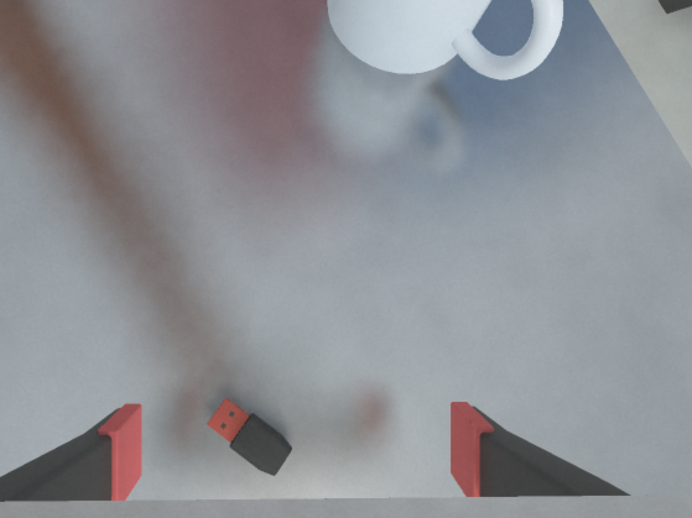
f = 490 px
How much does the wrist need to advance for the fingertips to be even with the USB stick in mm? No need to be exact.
37 millimeters
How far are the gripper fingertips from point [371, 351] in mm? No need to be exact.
68 millimeters
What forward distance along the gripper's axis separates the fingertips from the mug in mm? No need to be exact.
44 millimeters
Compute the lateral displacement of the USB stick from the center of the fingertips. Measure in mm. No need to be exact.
left by 18 millimeters
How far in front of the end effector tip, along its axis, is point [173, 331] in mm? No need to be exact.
55 millimeters
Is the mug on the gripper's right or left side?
right
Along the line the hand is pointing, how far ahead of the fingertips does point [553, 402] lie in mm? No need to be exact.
58 millimeters
